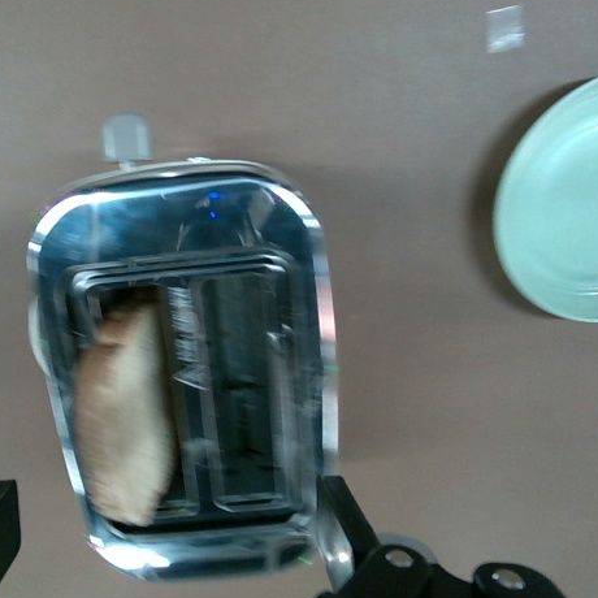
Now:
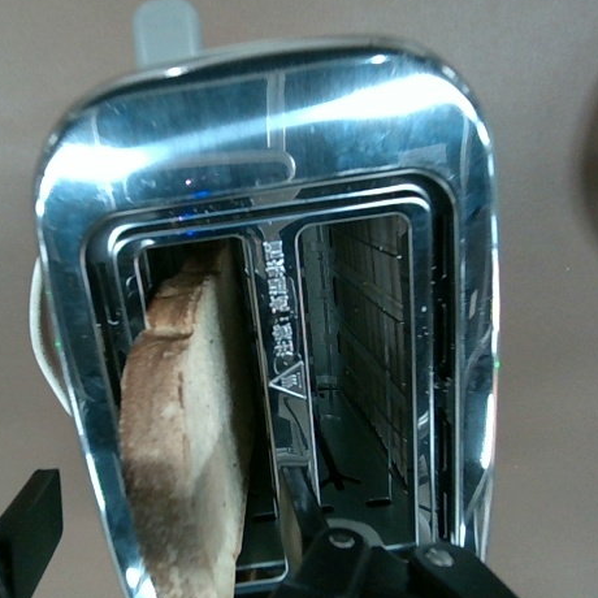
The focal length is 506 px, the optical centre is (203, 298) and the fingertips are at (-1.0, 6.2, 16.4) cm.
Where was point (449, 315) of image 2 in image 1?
[295, 339]
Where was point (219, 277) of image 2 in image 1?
[148, 310]
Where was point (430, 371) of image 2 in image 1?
[287, 375]
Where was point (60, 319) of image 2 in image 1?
[46, 331]
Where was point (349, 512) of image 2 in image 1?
[247, 472]
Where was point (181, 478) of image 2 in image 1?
[108, 430]
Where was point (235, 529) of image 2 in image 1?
[158, 475]
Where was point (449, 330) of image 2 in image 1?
[296, 349]
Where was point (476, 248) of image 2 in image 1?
[310, 298]
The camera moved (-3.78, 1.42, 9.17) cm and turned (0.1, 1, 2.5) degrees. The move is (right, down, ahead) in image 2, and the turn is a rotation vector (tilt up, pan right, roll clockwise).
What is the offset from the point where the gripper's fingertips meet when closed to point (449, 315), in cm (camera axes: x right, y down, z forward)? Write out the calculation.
Match in image 1: (295, 339)
Lens distortion: small
Without the rotation = (295, 339) rotated by (-0.1, -1, -2.5) degrees = (288, 336)
Parallax in x = 288 - 449 = -161 px
Pixels from centre = 288 - 203 = 85 px
Depth = (focal length * move right - pixels from centre * move ahead) / parallax = (506 * (-3.78) - 85 * 9.17) / (-161) = (-1912.68 - 779.45) / (-161) = -2692.13 / (-161) = 16.7 cm
Right of the camera = (x - centre x) * depth / focal length = (449 - 203) * 16.7 / 506 = 8.1 cm
Down from the camera = (y - centre y) * depth / focal length = (315 - 298) * 16.7 / 506 = 0.6 cm
From the fingertips = (right, down, depth) - fingertips = (8.1, 0.6, 16.7) - (-1.0, 6.2, 16.4) = (9.1, -5.6, 0.3) cm
Between the fingers? no
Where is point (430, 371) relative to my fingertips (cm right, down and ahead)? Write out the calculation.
Match in image 1: (287, 375)
Lens distortion: small
Without the rotation = (287, 375) rotated by (-0.1, -1, -2.5) degrees = (281, 372)
Parallax in x = 281 - 430 = -149 px
Pixels from centre = 281 - 203 = 78 px
Depth = (focal length * move right - pixels from centre * move ahead) / parallax = (506 * (-3.78) - 78 * 9.17) / (-149) = (-1912.68 - 715.26) / (-149) = -2627.94 / (-149) = 17.6 cm
Right of the camera = (x - centre x) * depth / focal length = (430 - 203) * 17.6 / 506 = 7.9 cm
Down from the camera = (y - centre y) * depth / focal length = (371 - 298) * 17.6 / 506 = 2.5 cm
From the fingertips = (right, down, depth) - fingertips = (7.9, 2.5, 17.6) - (-1.0, 6.2, 16.4) = (8.9, -3.7, 1.2) cm
Between the fingers? no
